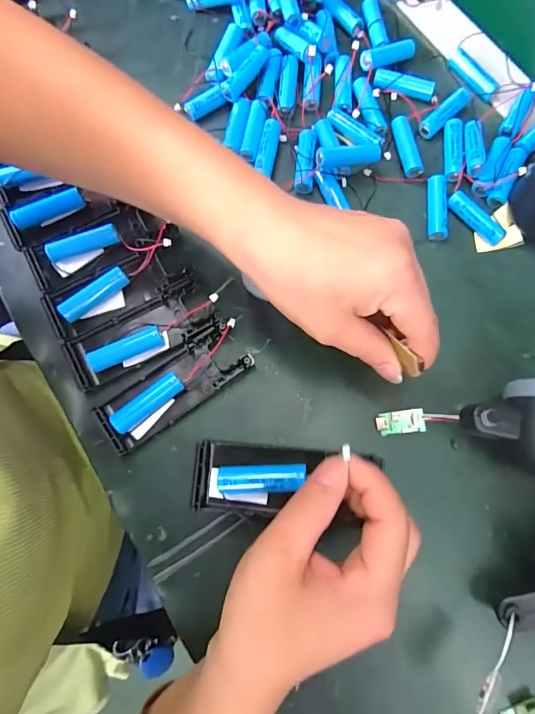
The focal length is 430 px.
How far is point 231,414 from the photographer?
297mm

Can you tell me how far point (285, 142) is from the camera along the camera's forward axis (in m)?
0.340

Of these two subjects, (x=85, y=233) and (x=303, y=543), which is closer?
(x=303, y=543)

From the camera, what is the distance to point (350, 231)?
0.629 ft

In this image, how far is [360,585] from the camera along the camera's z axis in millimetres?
172

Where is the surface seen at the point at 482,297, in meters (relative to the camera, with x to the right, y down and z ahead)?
(0.159, -0.045, 0.299)

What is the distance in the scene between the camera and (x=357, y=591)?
6.72 inches

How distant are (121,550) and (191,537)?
0.179 m

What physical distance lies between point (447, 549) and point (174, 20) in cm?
48.1

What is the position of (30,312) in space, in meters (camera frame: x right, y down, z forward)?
(-0.173, -0.035, 0.333)

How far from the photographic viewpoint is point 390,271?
0.181 metres

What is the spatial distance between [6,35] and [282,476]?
10.14 inches

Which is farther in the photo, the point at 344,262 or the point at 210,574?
the point at 210,574

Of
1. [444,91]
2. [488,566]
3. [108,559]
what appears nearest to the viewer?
[488,566]

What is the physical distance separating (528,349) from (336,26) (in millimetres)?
319

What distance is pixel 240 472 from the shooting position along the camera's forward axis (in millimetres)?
241

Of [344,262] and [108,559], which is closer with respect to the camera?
[344,262]

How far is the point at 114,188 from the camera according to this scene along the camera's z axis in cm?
23.0

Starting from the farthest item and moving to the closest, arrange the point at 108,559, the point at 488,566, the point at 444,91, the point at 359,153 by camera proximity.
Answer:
1. the point at 108,559
2. the point at 444,91
3. the point at 359,153
4. the point at 488,566

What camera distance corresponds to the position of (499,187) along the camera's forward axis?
30.0 cm

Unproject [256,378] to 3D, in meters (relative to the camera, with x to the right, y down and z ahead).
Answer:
(-0.005, 0.013, 0.302)

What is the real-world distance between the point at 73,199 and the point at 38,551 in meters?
0.238

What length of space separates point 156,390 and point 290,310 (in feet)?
0.416
